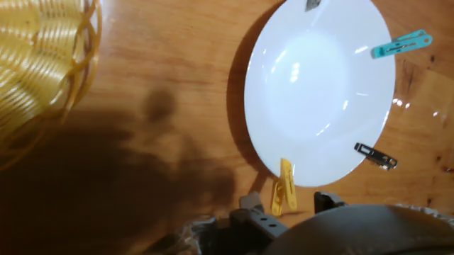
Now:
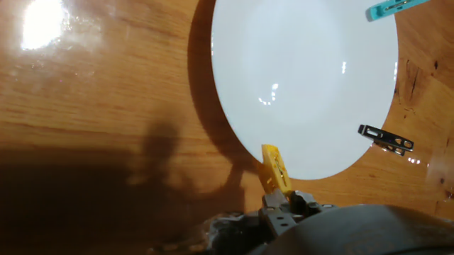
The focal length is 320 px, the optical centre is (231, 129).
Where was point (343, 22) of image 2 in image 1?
[343, 44]
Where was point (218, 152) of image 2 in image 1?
[246, 163]
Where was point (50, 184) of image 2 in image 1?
[130, 203]
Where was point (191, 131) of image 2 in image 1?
[224, 151]
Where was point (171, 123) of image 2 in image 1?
[208, 148]
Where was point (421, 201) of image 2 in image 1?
[419, 177]
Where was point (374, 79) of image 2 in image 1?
[371, 89]
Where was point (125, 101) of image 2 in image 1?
[175, 138]
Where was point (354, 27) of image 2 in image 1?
[352, 47]
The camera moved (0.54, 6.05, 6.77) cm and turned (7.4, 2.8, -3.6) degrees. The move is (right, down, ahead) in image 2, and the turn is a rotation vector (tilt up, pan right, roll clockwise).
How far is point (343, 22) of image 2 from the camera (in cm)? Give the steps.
Same point in image 1: (343, 44)
Lens distortion: small
Without the rotation = (343, 44) rotated by (-7.4, -2.8, 3.6) degrees = (327, 94)
Parallax in y = 94 - 22 = 72 px
Pixels from centre = 94 - 129 = -35 px
Depth = (focal length * move down - pixels from centre * move ahead) / parallax = (320 * 6.05 - (-35) * 6.77) / 72 = (1936 - (-236.95)) / 72 = 2172.95 / 72 = 30.2 cm
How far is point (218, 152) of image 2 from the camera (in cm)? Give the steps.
Same point in image 1: (246, 163)
Lens distortion: small
Without the rotation = (246, 163) rotated by (-7.4, -2.8, 3.6) degrees = (227, 206)
Parallax in y = 206 - 152 = 54 px
Pixels from centre = 206 - 129 = 77 px
Depth = (focal length * move down - pixels from centre * move ahead) / parallax = (320 * 6.05 - 77 * 6.77) / 54 = (1936 - 521.29) / 54 = 1414.71 / 54 = 26.2 cm
